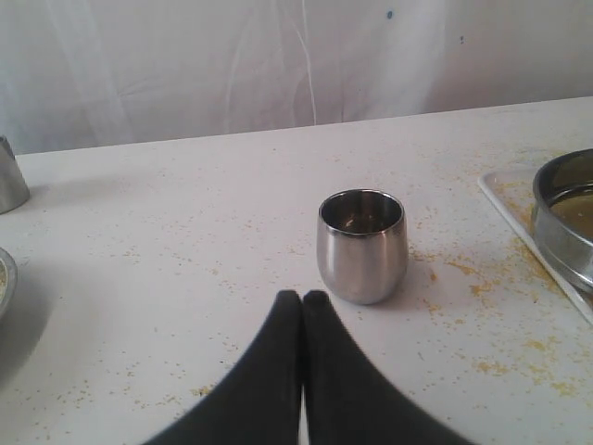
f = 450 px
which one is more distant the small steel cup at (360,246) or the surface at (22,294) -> surface at (22,294)
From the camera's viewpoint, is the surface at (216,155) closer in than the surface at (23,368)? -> no
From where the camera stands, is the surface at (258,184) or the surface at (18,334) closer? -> surface at (18,334)
